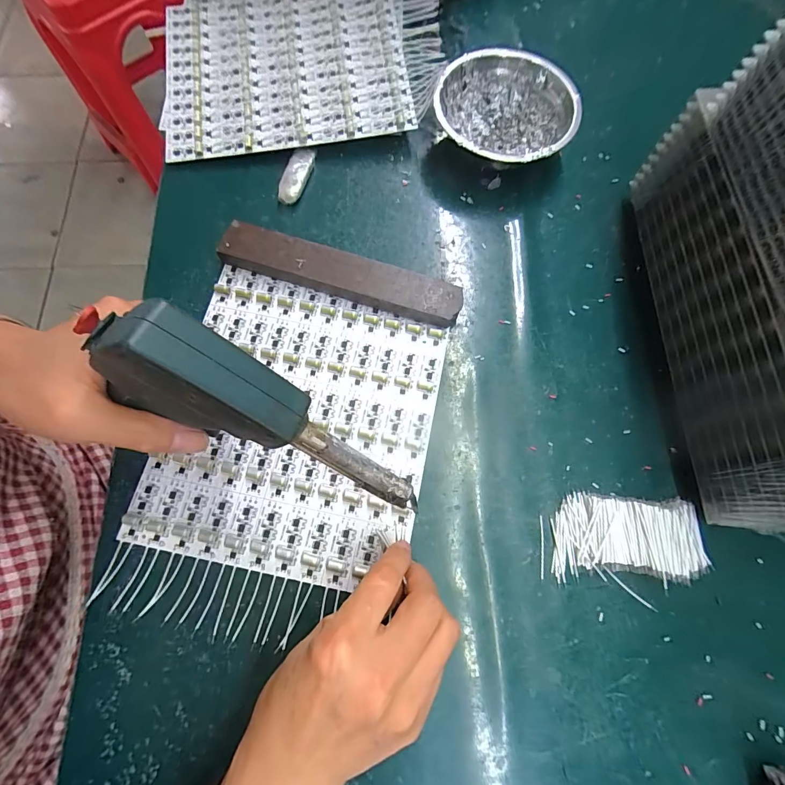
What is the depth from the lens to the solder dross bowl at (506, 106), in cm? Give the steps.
Opposite edges: (432, 106), (581, 106)
Actual span across the line of sight ≈ 13.8 cm
Span in the image = 581 - 432 = 149 px
Focal length ≈ 380 px
Depth = focal length · actual span / span in the image = 380 · 13.8 / 149 = 35.2 cm
